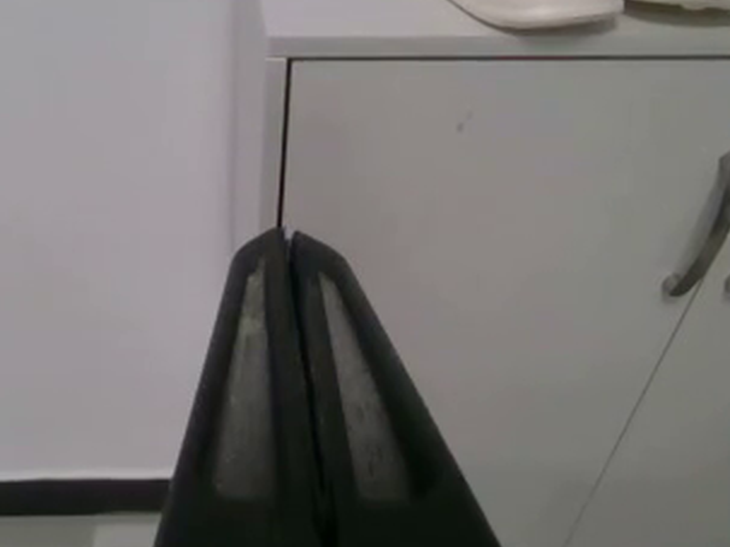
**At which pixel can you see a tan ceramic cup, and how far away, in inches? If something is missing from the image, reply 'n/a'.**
n/a

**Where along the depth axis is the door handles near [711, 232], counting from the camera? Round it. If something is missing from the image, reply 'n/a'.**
Roughly 15 inches.

